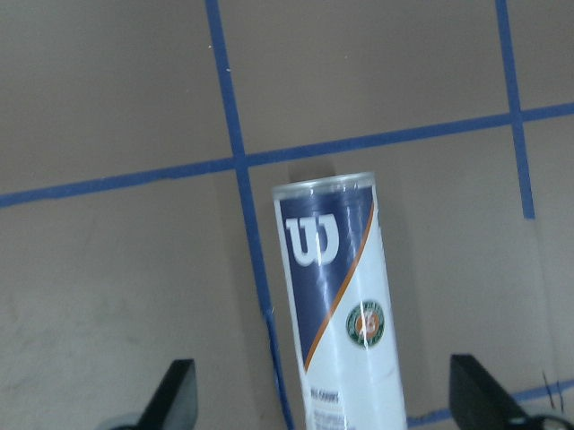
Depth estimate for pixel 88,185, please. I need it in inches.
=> 12.6 in
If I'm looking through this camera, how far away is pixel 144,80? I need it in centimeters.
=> 32.1 cm
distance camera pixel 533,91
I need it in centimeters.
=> 34.9 cm
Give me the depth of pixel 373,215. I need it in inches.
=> 10.8 in
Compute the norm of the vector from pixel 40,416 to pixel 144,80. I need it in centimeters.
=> 27.6 cm
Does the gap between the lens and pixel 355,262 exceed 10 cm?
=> Yes
